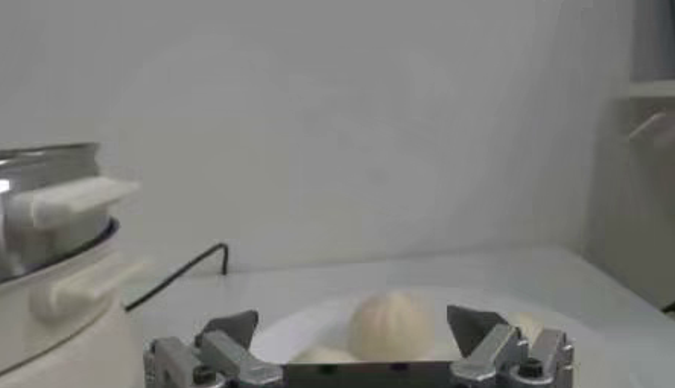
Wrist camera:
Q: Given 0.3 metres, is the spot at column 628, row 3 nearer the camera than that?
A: No.
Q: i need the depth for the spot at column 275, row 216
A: 0.710 metres.
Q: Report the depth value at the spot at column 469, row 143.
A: 0.697 metres.
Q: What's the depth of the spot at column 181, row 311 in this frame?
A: 0.608 metres.
